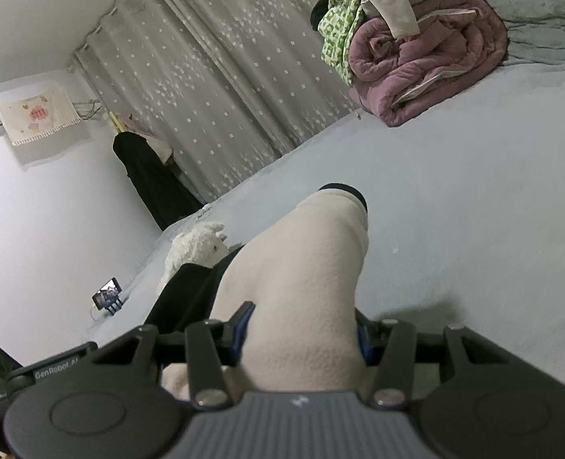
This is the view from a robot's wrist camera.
> Let me know the depth of the spot at <522, 178>. Report lengths in m. Tell me briefly.
Depth: 0.27 metres.
> Does the spot at <167, 190> fall at a range of less than 6 metres from the camera?
Yes
> Which is nearer to us in this shot, the spot at <238, 75> or the spot at <272, 353>? Tell me briefly.
The spot at <272, 353>, it seems.
> Say the depth of the spot at <255, 50>. Report lengths in m. Tell me briefly.
Close to 2.13 metres.
> Tell me how far into the scene the spot at <348, 99> sits, measured from the camera. Report lengths in m. Answer in a sentence.
Its depth is about 2.24 metres.
